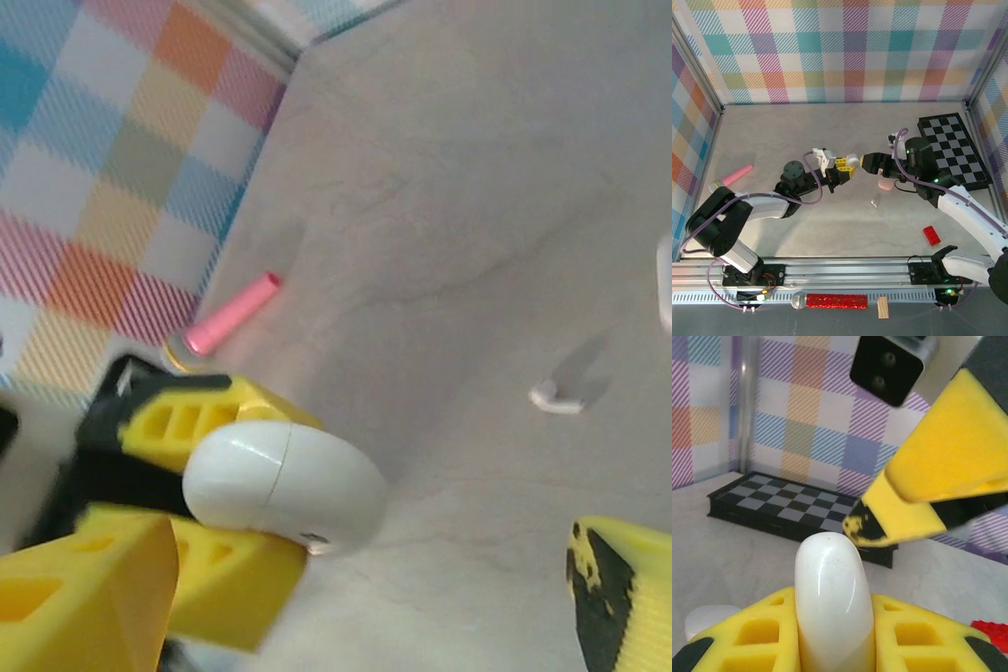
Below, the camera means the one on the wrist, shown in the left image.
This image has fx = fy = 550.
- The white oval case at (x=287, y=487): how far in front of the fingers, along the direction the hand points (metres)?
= 0.023
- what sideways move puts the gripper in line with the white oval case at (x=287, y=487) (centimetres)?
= 1.8 left
